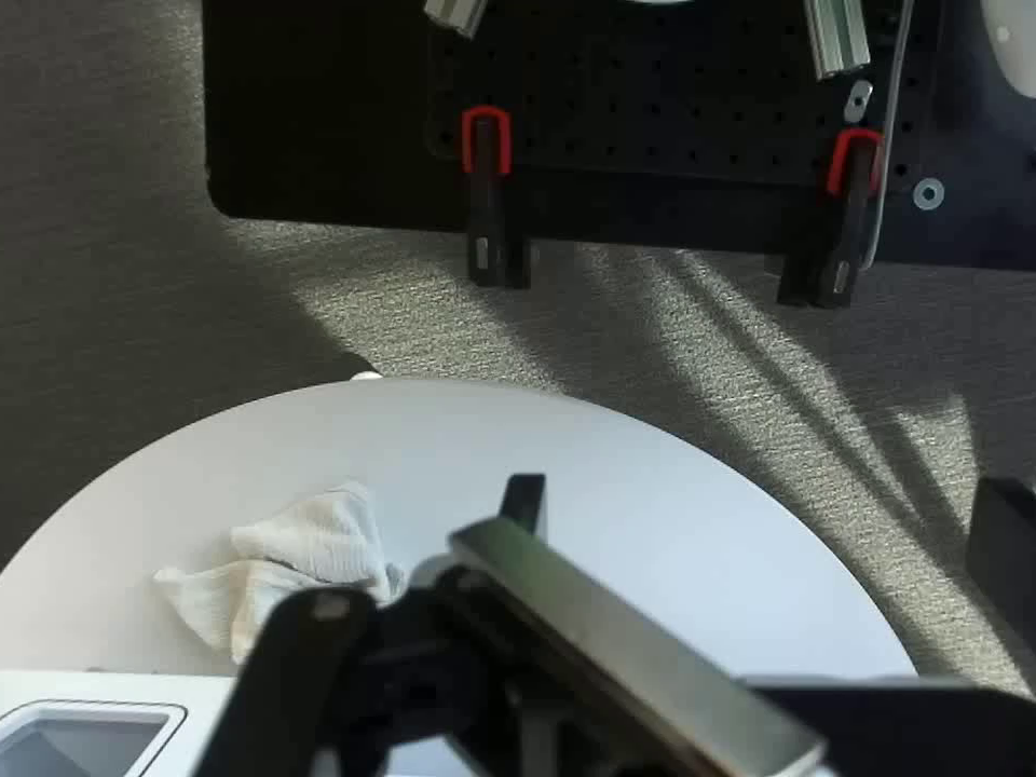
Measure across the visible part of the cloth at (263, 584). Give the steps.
True size ≈ 18.7 cm
Edge pixels: (181, 619), (378, 537)
Size in the image = √((378 − 181)² + (619 − 537)²) = 213 px
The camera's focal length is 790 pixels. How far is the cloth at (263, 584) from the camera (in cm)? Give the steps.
Distance = focal length × true size ÷ size in the image = 790 × 18.7 ÷ 213 = 69.4 cm
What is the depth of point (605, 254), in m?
1.377
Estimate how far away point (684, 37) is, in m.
0.460
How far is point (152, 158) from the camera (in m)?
1.379
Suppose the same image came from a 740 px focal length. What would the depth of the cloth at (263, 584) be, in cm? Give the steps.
Distance = focal length × true size ÷ size in the image = 740 × 18.7 ÷ 213 = 65.0 cm
